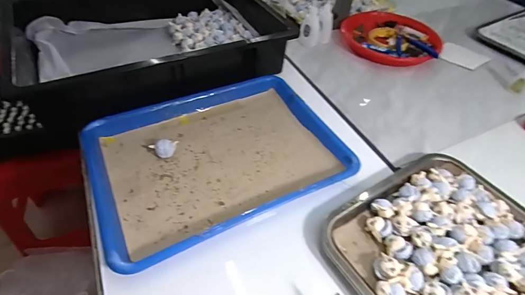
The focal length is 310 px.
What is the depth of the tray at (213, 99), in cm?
45.6
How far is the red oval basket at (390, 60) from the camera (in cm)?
70.6
